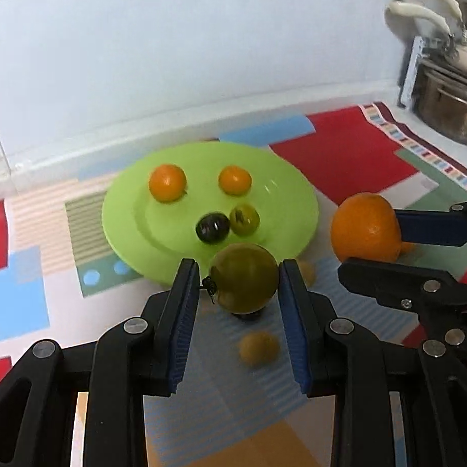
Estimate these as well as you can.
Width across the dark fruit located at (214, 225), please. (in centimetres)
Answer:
Approx. 3.1cm.
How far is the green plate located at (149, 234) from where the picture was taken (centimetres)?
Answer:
Approx. 28.7cm.
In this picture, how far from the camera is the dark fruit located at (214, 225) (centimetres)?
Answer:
Approx. 27.1cm.
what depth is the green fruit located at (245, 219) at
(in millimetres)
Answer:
Approx. 280mm.
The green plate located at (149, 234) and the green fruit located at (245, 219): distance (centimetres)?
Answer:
Approx. 9.3cm.
